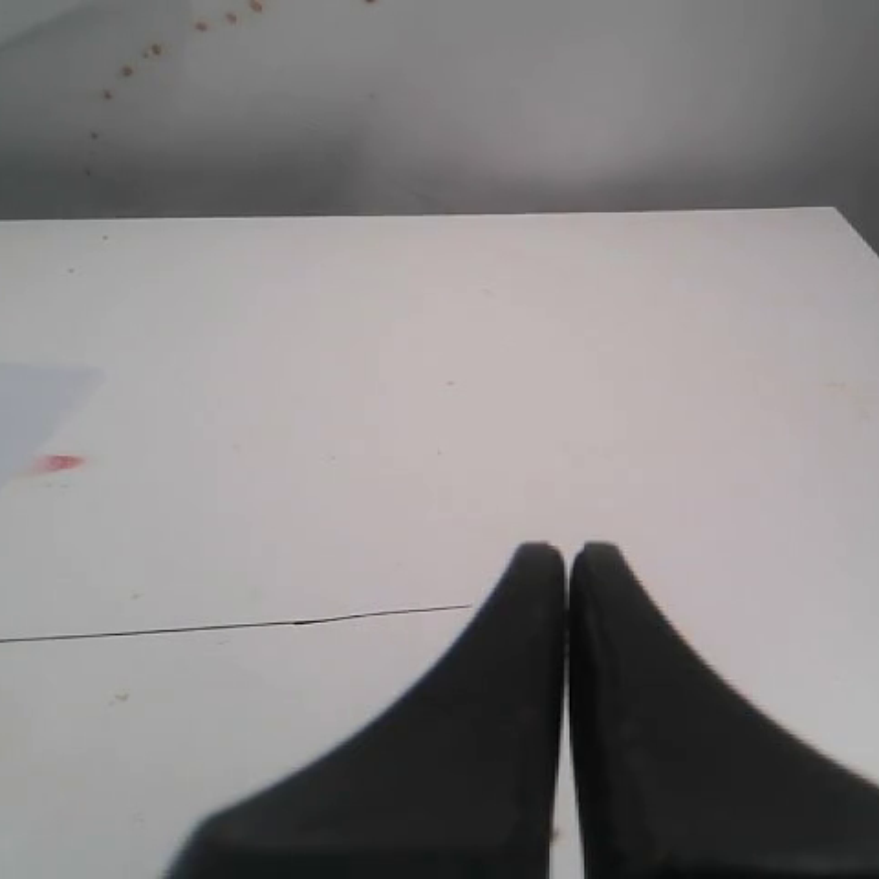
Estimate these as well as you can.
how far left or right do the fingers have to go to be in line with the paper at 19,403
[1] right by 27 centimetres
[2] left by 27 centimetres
2
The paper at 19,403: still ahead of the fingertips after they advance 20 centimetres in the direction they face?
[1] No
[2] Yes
2
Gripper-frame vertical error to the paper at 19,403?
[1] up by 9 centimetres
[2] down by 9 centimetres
2
